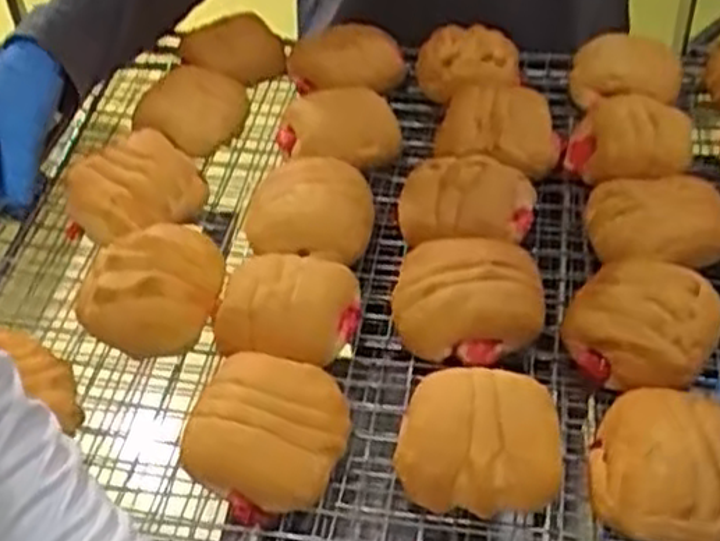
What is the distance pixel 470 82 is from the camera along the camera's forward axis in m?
0.78

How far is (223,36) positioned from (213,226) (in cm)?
18.7

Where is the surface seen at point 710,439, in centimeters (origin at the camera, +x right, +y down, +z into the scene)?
(18.8, 9.1, 49.2)

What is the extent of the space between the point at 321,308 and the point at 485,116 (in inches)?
9.66

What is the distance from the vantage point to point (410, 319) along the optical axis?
596mm

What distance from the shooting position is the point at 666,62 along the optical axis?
70.6 cm

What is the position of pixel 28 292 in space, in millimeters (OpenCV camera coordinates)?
(-240, 16, 667)

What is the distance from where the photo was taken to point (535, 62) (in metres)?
0.87

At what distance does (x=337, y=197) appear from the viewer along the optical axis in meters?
0.66

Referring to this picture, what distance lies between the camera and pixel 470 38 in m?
0.80

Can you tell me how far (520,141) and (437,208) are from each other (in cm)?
11.1

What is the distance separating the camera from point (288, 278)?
597mm

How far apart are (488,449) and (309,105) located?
1.191ft

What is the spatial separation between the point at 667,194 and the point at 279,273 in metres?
0.27

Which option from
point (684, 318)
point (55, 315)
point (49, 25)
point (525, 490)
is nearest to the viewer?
point (525, 490)

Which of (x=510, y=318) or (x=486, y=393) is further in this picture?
(x=510, y=318)

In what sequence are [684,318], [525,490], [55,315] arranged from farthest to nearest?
[55,315] > [684,318] > [525,490]

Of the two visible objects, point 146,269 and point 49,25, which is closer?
point 146,269

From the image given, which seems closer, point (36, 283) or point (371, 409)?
point (371, 409)

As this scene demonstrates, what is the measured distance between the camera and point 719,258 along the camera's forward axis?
63.1 cm

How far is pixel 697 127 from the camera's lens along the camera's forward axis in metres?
0.77

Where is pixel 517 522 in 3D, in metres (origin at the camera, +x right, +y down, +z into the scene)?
(0.088, 0.141, 0.515)
